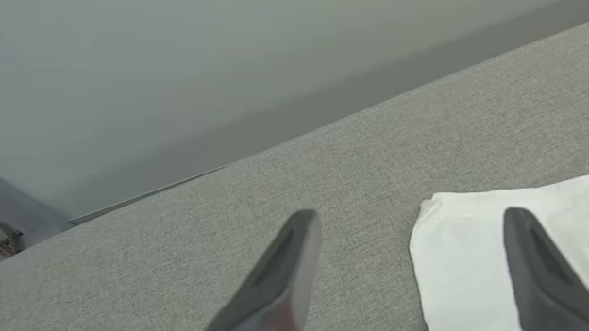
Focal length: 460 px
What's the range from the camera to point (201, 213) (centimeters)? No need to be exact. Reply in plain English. In camera coordinates, point (201, 213) has a depth of 34 cm.
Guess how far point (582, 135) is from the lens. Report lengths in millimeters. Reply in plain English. From where the picture was taken, point (582, 135) is about 296 mm away.
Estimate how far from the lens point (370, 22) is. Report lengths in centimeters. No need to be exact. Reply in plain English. Point (370, 22) has a depth from the camera of 51 cm.
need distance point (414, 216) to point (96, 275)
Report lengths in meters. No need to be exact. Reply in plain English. The Euclidean distance from point (414, 216) to point (96, 275) measures 0.21 m.
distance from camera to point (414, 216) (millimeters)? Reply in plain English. The estimated depth of point (414, 216) from the camera is 291 mm.
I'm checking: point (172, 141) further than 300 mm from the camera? yes
